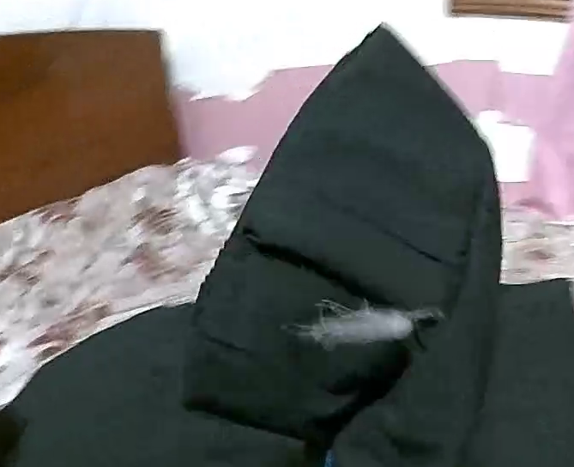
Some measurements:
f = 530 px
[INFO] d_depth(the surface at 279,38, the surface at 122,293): 68.9 cm
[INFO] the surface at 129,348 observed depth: 39.6 cm
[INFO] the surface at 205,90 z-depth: 159.6 cm
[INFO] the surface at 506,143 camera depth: 114.6 cm
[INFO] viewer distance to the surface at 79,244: 102.1 cm
